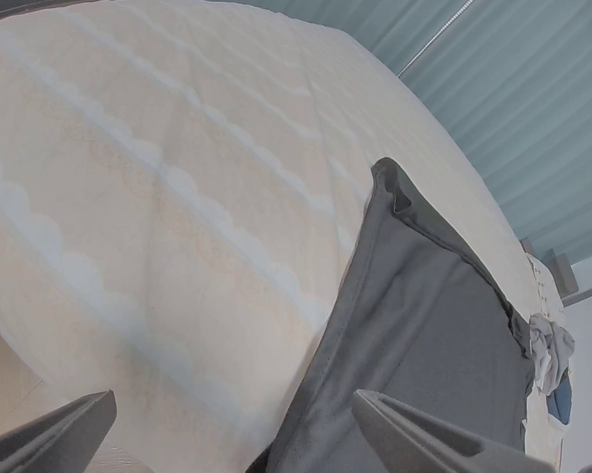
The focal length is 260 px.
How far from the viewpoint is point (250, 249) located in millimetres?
152

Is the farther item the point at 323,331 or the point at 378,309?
the point at 378,309

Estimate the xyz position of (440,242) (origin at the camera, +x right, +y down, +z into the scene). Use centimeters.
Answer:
(19.0, 0.4, 33.2)

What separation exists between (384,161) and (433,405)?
0.904 ft

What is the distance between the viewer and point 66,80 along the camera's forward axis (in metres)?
0.126

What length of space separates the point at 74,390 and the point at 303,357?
126 millimetres

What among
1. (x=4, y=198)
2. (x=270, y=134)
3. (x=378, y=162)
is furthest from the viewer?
(x=378, y=162)

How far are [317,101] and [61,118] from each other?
0.960ft

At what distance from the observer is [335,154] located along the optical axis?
0.276m

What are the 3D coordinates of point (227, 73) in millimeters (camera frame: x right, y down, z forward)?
(-62, -173, 244)

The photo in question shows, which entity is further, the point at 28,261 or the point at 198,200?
the point at 198,200

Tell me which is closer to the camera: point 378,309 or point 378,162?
point 378,309

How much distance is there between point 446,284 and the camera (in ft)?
0.960

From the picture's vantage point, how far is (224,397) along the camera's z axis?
0.345ft

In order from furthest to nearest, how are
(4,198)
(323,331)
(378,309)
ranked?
(378,309) > (323,331) > (4,198)

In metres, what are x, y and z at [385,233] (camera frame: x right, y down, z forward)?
(0.084, -0.004, 0.246)

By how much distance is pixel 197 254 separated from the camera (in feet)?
0.425

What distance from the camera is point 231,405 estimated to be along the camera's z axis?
0.106 meters

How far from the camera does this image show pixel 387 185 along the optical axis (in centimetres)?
29.9

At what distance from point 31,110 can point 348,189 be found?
26.2 centimetres

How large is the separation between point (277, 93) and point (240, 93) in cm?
5.9

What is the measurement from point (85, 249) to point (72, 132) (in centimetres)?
8.2

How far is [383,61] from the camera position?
133.5 centimetres
